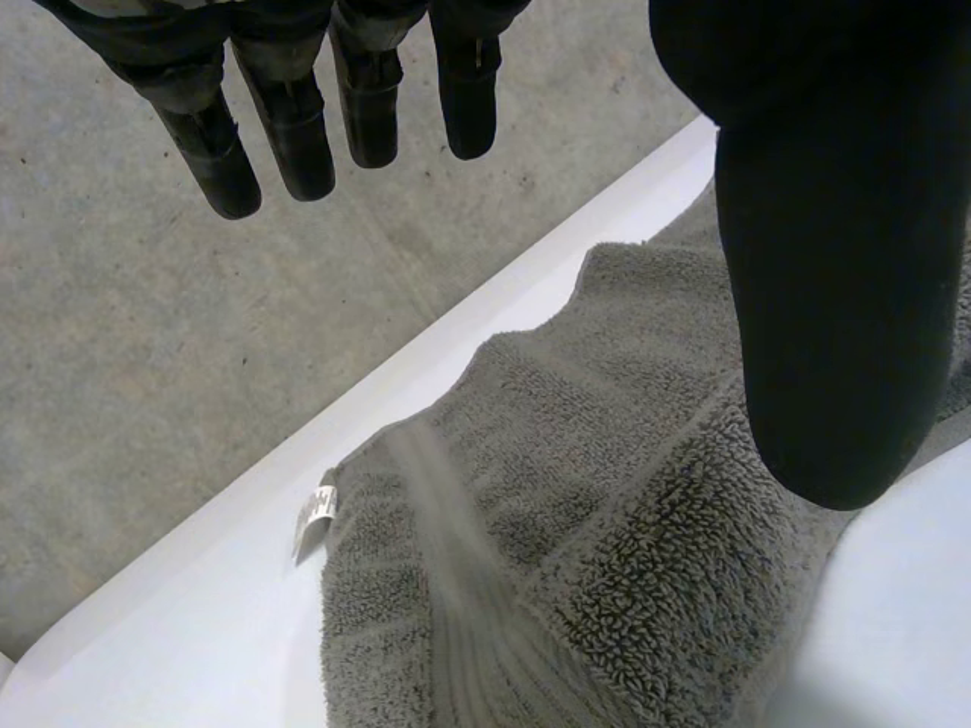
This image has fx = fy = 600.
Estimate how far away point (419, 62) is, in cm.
71.8
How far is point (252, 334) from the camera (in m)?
0.669
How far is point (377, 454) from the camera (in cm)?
42.5
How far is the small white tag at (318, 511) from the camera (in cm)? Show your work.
Real span ~ 5.5 cm
Edges: (292, 560), (333, 485)
Apparent span = sqrt((333 - 292)**2 + (560 - 485)**2) = 85 px
Depth = focal length * real span / apparent span = 600 * 5.5 / 85 = 38.8 cm
